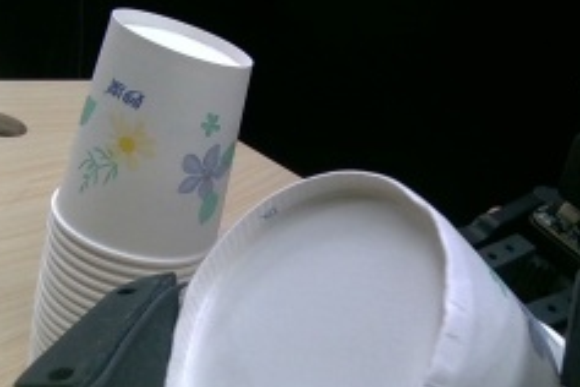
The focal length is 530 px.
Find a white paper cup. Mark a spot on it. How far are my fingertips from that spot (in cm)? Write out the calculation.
Where the fingertips would meet: pixel (368, 305), depth ≈ 11.4 cm
White paper cup: pixel (145, 182), depth ≈ 19.7 cm
Forward = object depth - fingertip depth = 19.7 - 11.4 = 8.3 cm
Right of the fingertips ≈ -7.5 cm
Down from the fingertips ≈ -4.0 cm
Straight-line distance = √(forward² + right² + down²) = √(8.3² + (-7.5)² + (-4.0)²) = 11.9 cm
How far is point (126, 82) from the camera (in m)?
0.184
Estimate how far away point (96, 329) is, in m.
0.078
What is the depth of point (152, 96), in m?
0.185
